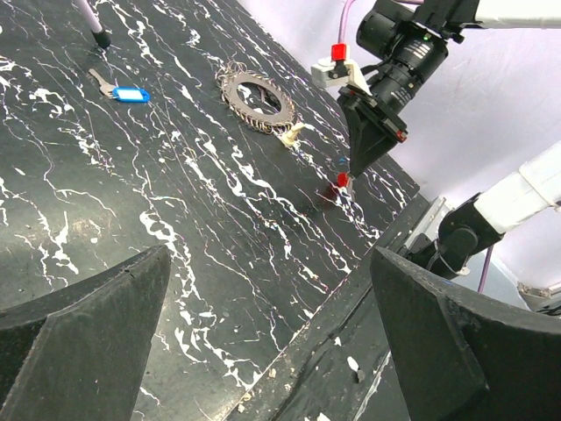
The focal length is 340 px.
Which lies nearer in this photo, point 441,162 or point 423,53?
point 423,53

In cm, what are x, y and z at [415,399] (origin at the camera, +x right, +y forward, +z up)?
(4.3, 10.3, -5.7)

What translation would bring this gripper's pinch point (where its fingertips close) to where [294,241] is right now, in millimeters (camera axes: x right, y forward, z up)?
(29, 303, -19)

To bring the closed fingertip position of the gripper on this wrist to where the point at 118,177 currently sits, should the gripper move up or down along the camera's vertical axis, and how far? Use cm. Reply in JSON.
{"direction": "up", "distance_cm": 5.7}

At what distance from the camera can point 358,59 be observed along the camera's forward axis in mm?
753

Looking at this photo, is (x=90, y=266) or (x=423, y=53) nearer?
(x=90, y=266)

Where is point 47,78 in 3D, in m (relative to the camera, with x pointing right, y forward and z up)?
(-0.266, 0.399, 0.158)

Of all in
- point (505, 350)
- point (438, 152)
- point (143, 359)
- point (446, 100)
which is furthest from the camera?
point (438, 152)

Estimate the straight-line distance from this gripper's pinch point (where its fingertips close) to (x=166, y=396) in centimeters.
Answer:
19.8

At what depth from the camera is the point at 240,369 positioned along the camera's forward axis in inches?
12.49

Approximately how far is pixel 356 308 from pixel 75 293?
403 millimetres

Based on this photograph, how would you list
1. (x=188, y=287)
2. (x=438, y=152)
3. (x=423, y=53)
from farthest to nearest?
(x=438, y=152)
(x=423, y=53)
(x=188, y=287)

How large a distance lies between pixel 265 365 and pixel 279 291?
85mm

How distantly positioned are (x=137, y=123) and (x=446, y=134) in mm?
602

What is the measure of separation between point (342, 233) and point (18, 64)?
46.0cm

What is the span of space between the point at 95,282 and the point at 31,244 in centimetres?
24.4

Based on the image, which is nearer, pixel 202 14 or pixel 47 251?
pixel 47 251

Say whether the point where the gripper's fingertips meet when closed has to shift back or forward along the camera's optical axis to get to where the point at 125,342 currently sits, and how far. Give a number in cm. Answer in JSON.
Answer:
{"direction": "back", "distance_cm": 4.3}

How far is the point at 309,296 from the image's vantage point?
0.411 metres

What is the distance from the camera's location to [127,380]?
0.355 ft

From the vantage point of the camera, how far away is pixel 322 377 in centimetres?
36.0

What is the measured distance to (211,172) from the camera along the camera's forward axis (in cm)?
44.8

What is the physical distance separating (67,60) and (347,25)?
0.566 metres

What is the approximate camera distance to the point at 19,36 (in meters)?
0.414

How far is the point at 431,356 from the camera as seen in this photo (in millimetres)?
93

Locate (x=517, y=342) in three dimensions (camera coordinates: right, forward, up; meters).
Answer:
(0.044, 0.061, -0.023)

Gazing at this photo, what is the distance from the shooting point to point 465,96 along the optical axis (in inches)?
26.12
